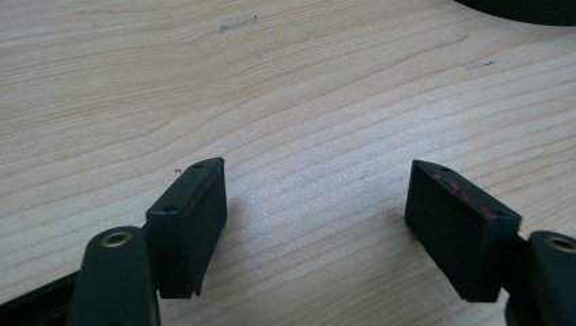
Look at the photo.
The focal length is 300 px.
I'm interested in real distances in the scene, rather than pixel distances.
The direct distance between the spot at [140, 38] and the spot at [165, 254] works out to 13 centimeters.
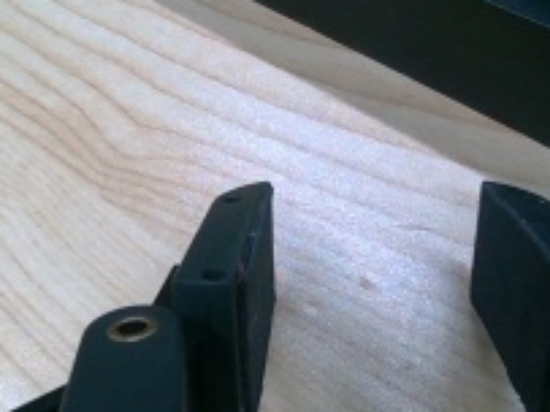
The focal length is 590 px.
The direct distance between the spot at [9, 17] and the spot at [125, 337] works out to 13 centimeters.
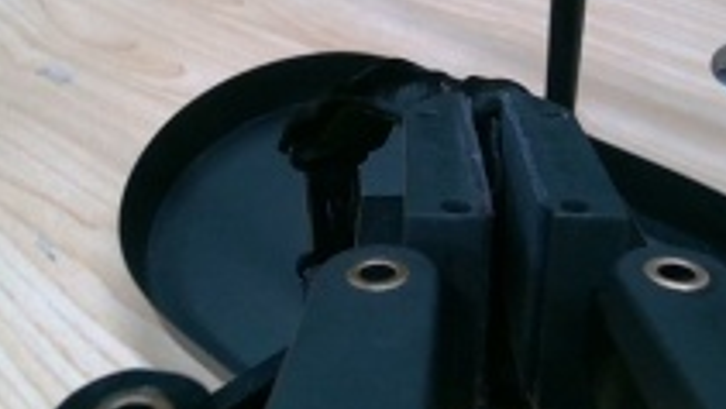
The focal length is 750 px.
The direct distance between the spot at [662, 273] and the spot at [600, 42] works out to 33 centimeters.
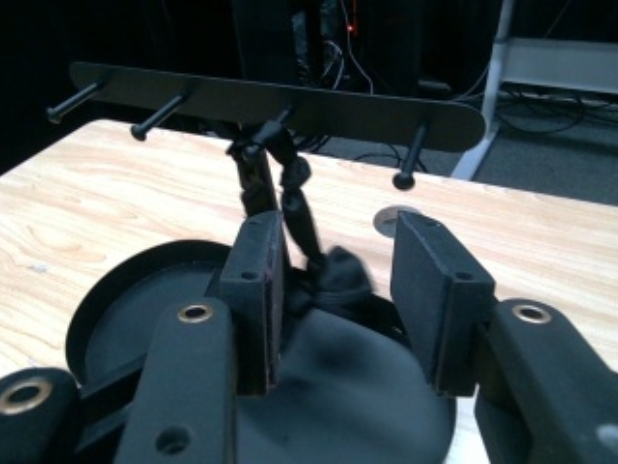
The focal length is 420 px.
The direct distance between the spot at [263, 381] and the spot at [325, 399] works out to 22 centimeters.
